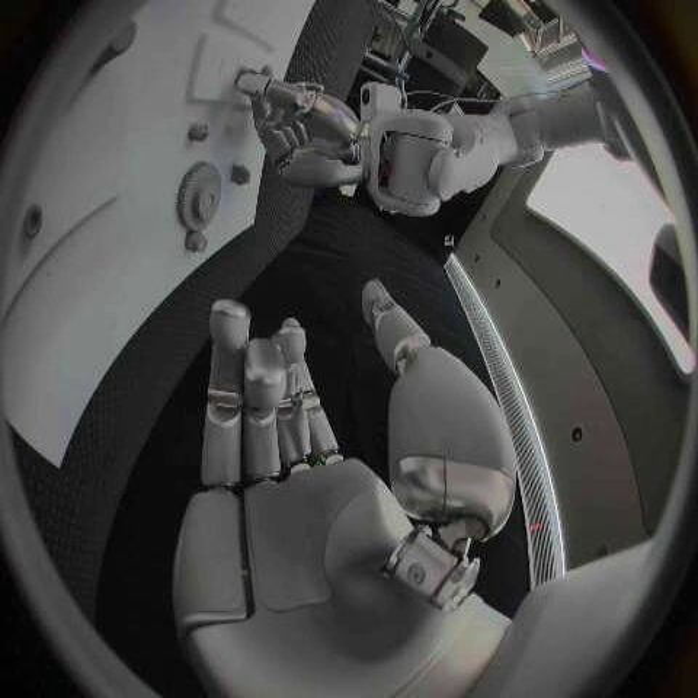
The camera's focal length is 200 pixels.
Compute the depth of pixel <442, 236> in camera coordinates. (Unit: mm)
2108 mm or so.
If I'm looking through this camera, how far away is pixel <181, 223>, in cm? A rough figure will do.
Around 15 cm.
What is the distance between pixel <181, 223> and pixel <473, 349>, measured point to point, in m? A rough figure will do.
Best guess: 1.78 m.
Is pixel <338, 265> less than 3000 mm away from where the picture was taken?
Yes
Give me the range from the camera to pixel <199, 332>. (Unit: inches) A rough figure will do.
The depth is 11 in.
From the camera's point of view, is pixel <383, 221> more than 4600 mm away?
No
